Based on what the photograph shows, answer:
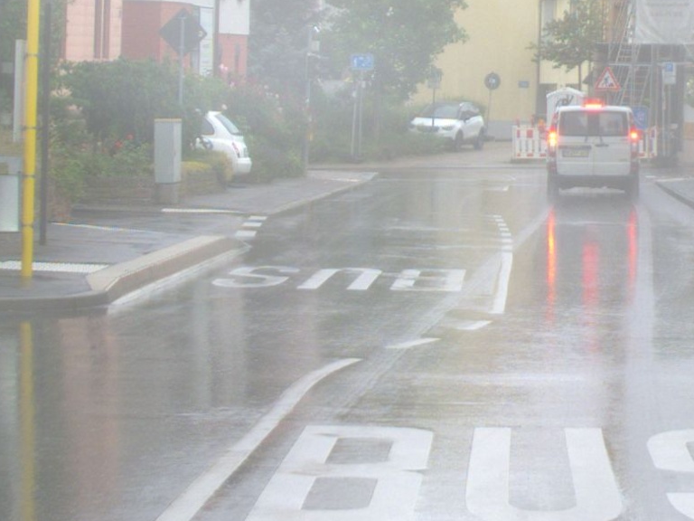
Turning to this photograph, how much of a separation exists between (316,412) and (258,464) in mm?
2428

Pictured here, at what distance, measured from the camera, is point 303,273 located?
29.5 meters

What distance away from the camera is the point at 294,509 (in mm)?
12151

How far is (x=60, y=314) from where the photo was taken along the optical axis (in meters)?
23.7

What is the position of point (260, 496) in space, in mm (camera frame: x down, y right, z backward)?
(964, -354, -12830)

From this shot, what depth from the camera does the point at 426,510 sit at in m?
12.3

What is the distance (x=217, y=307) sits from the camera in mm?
50365

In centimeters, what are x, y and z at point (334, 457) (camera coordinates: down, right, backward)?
(89, -5, -1421)

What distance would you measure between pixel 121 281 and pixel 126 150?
74.4ft

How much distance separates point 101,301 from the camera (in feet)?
79.3

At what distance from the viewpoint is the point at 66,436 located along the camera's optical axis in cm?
2568

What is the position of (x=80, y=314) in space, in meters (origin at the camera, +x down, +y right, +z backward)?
(0.41, -2.03, -23.80)

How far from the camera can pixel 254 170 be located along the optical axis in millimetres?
57821

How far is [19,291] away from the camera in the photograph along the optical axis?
23.6m
